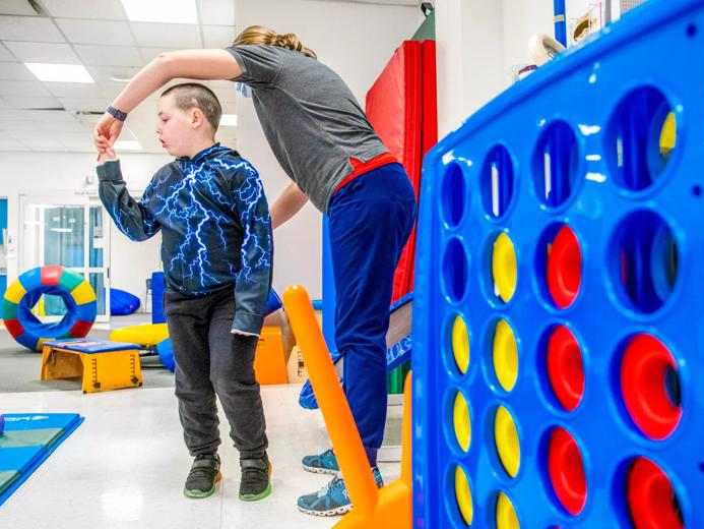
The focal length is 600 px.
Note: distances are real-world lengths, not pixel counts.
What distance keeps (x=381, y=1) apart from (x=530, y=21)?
171 cm

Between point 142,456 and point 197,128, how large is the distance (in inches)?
37.9

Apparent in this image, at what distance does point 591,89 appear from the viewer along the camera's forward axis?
317 mm

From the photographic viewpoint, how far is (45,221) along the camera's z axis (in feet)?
29.2

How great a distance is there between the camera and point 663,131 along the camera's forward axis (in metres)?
0.35

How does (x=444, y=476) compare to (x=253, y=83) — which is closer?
(x=444, y=476)

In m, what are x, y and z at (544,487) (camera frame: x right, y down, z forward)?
(0.12, 0.14, 0.37)

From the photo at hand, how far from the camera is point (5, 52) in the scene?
496 cm

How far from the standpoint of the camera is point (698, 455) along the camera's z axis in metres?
0.26

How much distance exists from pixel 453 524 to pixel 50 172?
947cm

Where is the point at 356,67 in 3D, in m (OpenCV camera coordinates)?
(0.03, -1.31, 3.97)

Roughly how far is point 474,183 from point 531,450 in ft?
0.63

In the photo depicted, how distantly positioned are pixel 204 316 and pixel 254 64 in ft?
1.92

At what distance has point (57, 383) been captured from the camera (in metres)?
3.18

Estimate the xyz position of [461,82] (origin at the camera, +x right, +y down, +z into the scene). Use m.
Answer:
(0.51, -0.84, 2.75)

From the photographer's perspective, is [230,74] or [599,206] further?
[230,74]

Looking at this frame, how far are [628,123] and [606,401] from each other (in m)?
0.15

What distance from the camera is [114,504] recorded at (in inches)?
53.6

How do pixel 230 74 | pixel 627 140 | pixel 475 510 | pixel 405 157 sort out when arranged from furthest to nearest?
1. pixel 405 157
2. pixel 230 74
3. pixel 475 510
4. pixel 627 140

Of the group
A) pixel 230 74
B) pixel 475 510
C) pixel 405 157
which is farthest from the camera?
pixel 405 157

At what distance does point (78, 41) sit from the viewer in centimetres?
475

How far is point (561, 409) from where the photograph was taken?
36 centimetres

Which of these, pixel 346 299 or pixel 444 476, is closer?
pixel 444 476
